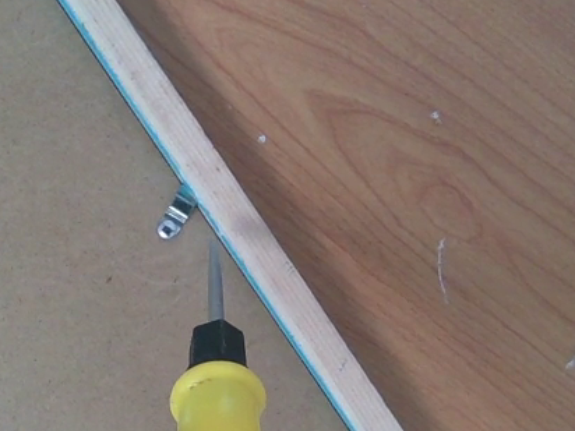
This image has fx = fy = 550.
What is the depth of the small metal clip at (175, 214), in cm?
19.4
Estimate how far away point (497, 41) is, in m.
0.210
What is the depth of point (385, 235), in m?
0.207
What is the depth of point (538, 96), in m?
0.213
